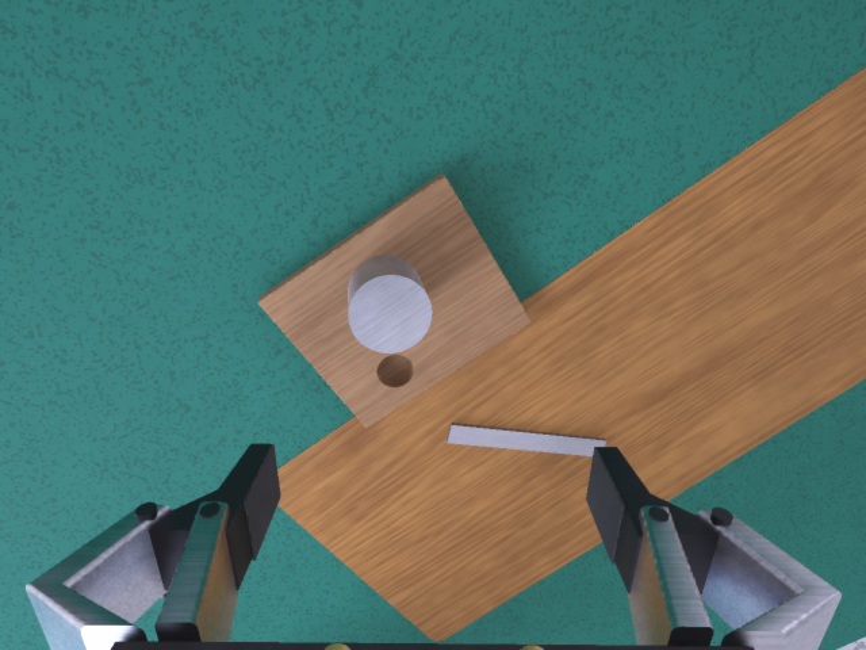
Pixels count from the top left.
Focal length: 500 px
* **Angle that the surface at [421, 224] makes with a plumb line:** 90°
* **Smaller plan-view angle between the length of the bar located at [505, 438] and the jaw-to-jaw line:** 12°
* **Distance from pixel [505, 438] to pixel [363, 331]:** 15.2cm
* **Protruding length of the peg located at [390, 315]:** 3.9cm
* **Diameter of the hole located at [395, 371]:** 2.2cm
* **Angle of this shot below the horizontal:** 66°
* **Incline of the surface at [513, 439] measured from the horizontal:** 1°
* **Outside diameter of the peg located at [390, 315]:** 4.2cm
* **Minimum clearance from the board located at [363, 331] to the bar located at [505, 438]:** 3.9cm
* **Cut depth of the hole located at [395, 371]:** 0.9cm
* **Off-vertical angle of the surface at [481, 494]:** 90°
